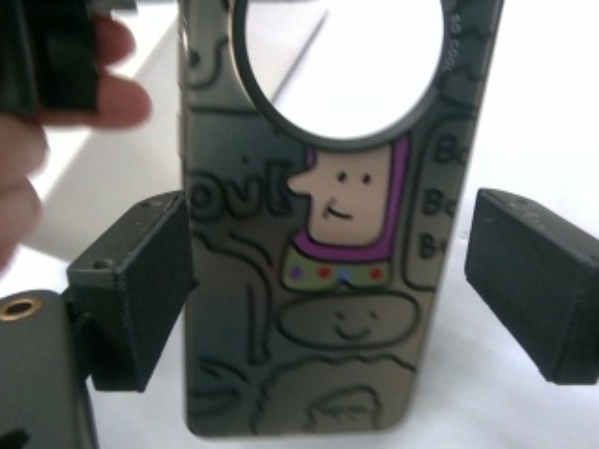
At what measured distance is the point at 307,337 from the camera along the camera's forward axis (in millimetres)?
127

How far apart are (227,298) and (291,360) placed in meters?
0.030

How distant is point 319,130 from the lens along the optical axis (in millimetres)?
265

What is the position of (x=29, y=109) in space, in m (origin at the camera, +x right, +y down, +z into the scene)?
(-0.065, -0.028, 0.098)

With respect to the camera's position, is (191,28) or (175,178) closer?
(191,28)

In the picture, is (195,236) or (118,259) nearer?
(118,259)

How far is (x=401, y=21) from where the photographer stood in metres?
0.276

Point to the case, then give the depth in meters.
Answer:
(345, 373), 0.132 meters

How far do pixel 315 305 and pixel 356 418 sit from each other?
0.047m

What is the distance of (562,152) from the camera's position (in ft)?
0.583

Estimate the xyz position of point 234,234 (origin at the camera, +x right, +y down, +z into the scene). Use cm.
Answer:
(-1.8, 0.3, 11.3)

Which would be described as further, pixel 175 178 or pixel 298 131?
pixel 175 178

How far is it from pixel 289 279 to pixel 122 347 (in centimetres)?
5.4

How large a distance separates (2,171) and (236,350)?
0.274ft

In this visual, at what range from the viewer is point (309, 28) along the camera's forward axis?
316mm

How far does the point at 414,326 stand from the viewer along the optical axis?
0.128 m

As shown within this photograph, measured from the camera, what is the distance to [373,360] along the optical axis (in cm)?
13.1

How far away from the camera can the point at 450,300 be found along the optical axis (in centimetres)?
17.2
